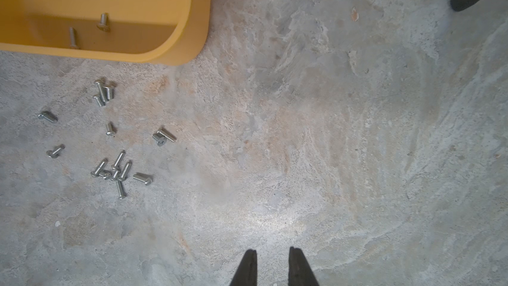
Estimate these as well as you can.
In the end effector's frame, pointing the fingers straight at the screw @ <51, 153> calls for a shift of 292 millimetres left and 40 millimetres down.
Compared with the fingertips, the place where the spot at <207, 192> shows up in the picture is higher.
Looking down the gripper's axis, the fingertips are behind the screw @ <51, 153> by 165 millimetres.
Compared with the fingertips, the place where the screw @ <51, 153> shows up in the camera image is higher.
